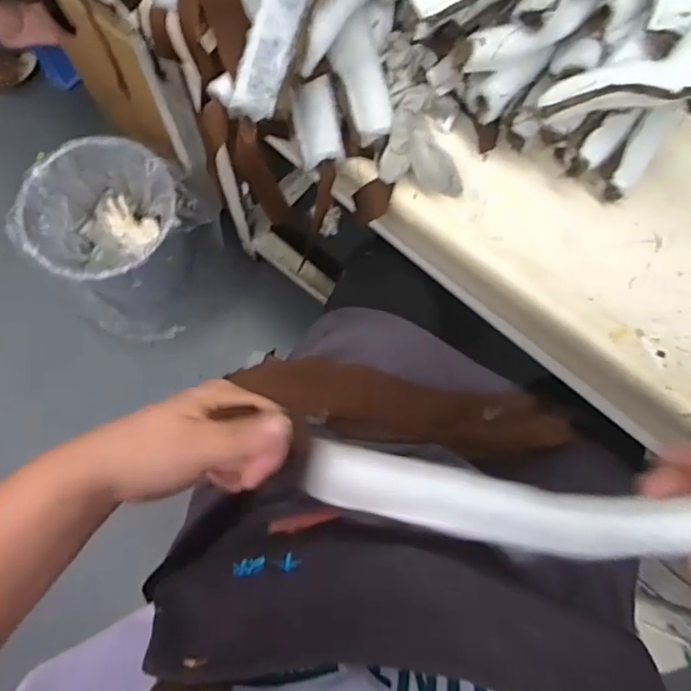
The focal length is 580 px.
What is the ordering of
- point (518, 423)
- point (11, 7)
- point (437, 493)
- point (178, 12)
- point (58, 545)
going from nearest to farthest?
point (58, 545) → point (437, 493) → point (178, 12) → point (518, 423) → point (11, 7)

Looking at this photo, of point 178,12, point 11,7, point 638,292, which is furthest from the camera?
point 11,7

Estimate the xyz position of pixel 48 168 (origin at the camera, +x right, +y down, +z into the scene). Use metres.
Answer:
(-0.530, -0.317, 1.006)

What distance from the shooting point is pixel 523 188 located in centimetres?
49.5

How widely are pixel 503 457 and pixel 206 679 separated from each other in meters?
0.499

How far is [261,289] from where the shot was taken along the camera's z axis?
1.283 meters

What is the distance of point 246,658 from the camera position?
26.6 cm

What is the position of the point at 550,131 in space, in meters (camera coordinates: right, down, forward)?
(0.164, -0.171, 0.448)

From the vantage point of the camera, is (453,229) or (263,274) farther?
(263,274)

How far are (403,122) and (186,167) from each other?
0.674m

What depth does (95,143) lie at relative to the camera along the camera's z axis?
1.015 metres

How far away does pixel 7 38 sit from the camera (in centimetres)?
114.9

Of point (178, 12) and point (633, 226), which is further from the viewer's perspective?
point (633, 226)

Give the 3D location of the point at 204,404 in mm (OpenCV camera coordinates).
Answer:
(-78, 32, 326)

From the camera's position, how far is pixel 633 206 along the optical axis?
0.499 metres

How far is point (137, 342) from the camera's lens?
1263mm

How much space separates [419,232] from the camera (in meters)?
0.510

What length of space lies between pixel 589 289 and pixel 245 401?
312 mm

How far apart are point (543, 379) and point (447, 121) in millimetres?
308

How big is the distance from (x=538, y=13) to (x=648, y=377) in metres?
0.294

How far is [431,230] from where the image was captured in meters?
0.501

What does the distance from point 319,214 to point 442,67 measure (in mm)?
164

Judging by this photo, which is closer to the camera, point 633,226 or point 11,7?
point 633,226
